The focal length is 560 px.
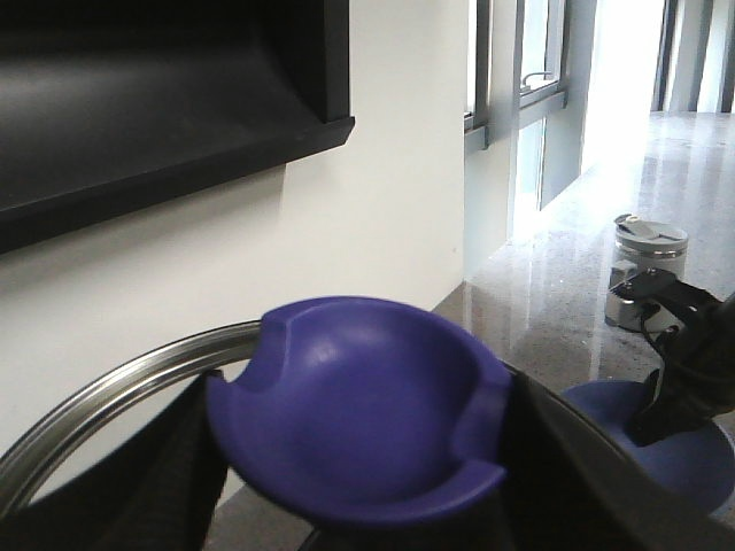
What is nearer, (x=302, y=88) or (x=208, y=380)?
(x=208, y=380)

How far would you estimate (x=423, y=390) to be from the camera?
0.11 metres

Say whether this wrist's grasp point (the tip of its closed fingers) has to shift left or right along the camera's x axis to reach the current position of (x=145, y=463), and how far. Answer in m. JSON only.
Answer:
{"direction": "left", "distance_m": 0.030}

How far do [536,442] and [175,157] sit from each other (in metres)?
0.29

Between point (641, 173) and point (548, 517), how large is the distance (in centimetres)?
146.4

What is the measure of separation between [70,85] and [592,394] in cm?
48.3

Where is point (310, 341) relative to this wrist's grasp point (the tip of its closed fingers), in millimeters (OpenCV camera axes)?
(-12, -14, 3)

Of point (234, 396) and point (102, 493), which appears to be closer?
point (102, 493)

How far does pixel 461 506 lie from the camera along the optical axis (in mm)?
86

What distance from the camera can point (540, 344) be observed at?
718 mm

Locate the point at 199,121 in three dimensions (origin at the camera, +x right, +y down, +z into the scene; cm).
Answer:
(-10.6, -8.3, 35.7)

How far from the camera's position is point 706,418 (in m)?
0.44

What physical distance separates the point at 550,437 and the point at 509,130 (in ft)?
5.46

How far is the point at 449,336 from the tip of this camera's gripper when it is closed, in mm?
24

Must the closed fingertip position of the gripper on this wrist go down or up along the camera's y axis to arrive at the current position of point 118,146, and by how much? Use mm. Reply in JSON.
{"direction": "up", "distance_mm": 91}

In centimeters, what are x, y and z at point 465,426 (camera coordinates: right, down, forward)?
(1.8, 3.2, 10.3)

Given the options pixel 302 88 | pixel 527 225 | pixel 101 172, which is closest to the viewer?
pixel 101 172

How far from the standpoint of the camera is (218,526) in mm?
489

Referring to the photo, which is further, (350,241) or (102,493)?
(350,241)

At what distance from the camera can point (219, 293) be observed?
0.46 metres

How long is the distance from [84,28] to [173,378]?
9.30 inches

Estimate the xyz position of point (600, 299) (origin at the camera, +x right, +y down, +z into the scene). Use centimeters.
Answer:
(33.2, 6.7, 81.5)

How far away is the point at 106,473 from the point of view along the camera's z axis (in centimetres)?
7.4

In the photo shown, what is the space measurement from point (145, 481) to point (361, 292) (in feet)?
1.87

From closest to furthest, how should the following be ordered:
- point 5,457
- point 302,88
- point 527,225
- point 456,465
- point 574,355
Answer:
point 456,465 < point 5,457 < point 302,88 < point 574,355 < point 527,225

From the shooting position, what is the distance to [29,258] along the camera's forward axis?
33.1cm

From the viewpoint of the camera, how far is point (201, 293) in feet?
1.46
